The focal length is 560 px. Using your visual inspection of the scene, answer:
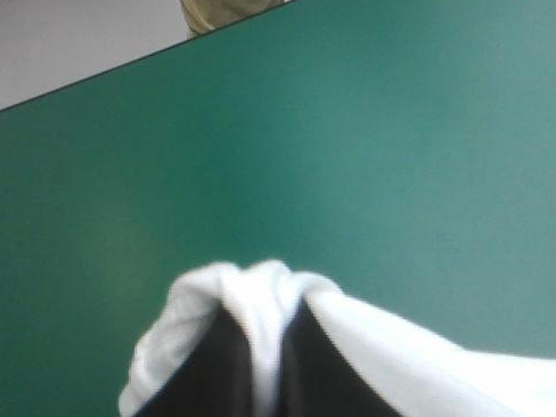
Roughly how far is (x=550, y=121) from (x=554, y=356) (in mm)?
105

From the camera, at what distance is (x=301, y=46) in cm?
31.7

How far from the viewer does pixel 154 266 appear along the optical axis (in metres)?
0.283

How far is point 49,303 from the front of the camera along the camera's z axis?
28.8cm

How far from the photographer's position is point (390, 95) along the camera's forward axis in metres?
0.289

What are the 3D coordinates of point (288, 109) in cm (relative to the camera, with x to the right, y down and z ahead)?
(0.6, -5.3, 30.1)

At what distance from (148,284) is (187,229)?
0.033 metres

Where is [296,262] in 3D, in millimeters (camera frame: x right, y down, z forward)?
(9, 25, 265)

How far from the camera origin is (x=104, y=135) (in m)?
0.327

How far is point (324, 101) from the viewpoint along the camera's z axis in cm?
29.8

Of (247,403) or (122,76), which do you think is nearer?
(247,403)

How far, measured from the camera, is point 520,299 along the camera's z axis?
0.768 feet

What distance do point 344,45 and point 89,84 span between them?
16.0 centimetres

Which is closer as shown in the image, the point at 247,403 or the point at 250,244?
the point at 247,403

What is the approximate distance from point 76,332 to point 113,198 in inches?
2.83

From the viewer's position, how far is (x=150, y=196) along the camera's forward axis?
0.301 metres

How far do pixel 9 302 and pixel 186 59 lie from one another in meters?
0.167

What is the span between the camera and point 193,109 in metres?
0.318

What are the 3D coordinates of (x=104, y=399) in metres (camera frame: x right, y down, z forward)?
(-0.079, 0.086, 0.260)

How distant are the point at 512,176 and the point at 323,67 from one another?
4.49 inches
